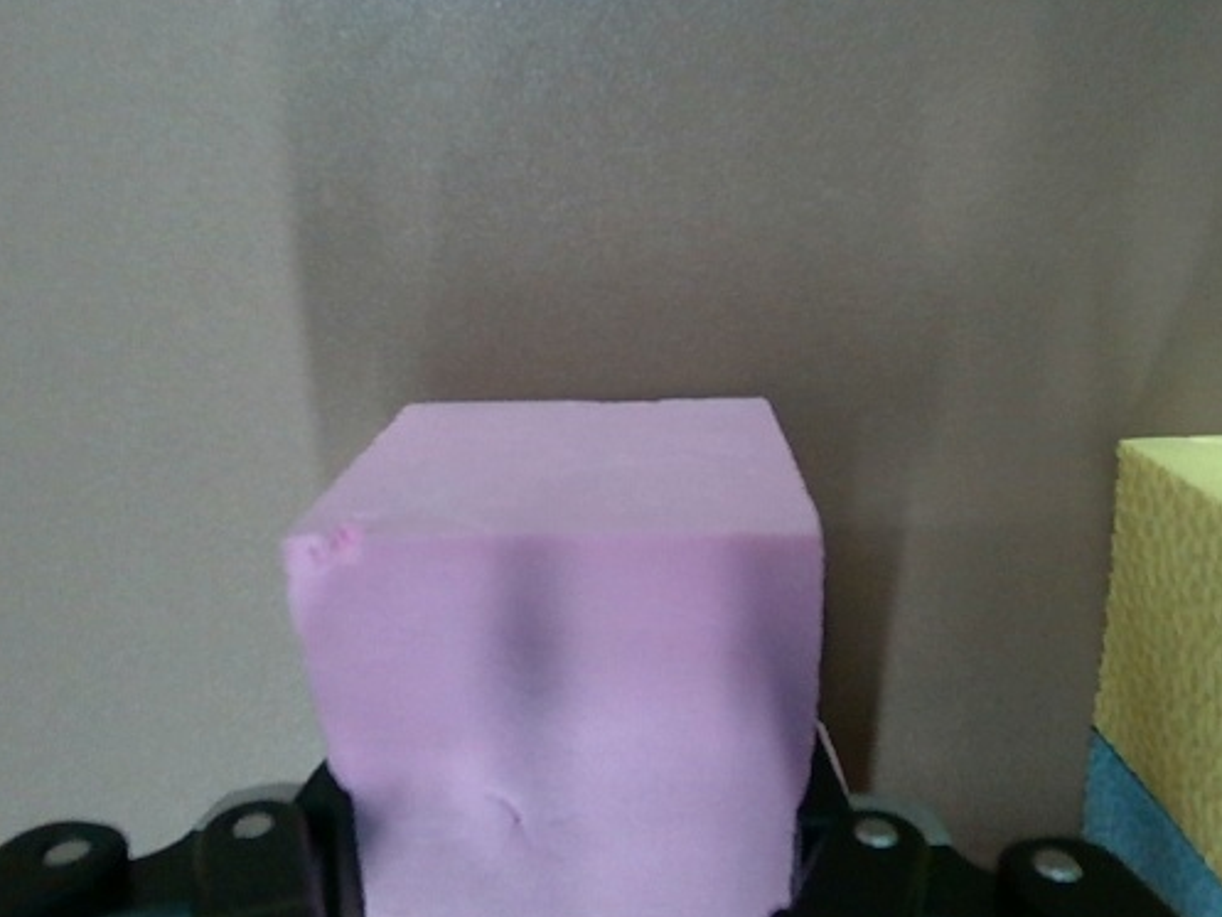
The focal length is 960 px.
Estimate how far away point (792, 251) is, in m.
0.160
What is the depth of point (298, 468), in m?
0.168
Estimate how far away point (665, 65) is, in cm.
15.1
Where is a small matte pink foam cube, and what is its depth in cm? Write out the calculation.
Pixel: (556, 601)
Endpoints: (311, 677), (815, 677)
Span in the image = 815 − 311 = 504 px
Actual span ≈ 6.0 cm
Distance = focal length × actual span ÷ span in the image = 960 × 6.0 ÷ 504 = 11.4 cm
